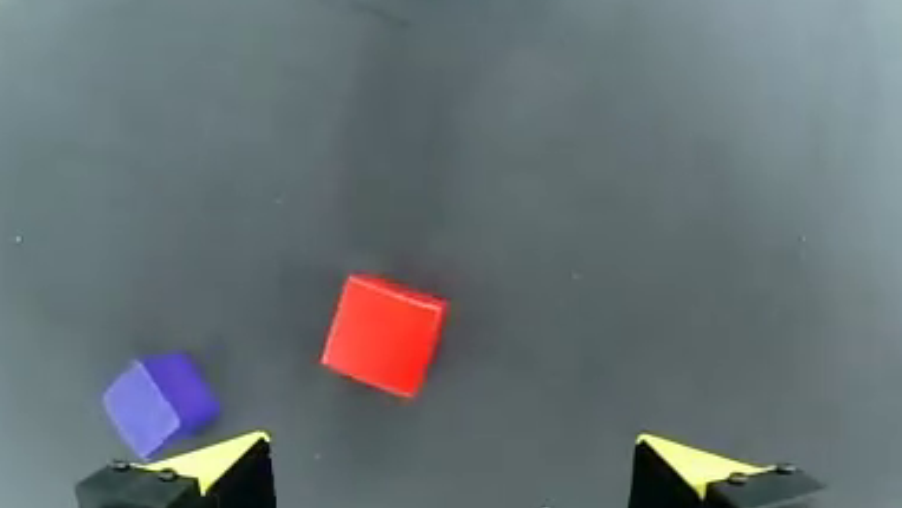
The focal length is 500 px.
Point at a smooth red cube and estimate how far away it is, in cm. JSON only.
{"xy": [383, 339], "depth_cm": 14.7}
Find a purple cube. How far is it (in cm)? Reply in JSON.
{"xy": [161, 402], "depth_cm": 15.1}
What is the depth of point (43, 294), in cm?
18.8
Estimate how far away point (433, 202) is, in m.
0.18
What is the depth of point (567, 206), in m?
0.17
